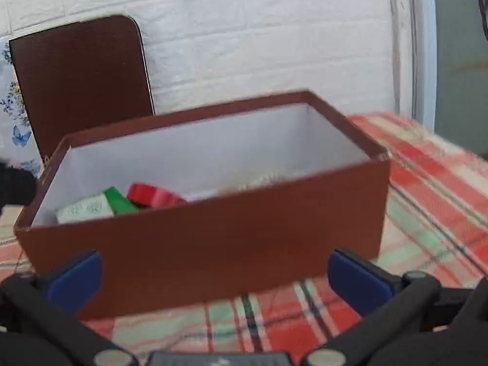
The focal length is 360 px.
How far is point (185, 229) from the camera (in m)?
0.224
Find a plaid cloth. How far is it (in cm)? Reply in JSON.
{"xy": [476, 222], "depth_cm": 27.4}
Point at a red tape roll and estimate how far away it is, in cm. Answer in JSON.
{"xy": [157, 195], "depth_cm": 30.9}
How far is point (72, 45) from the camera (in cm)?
47.5
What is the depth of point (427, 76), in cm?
59.1
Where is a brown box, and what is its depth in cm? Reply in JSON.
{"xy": [210, 237], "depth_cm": 23.1}
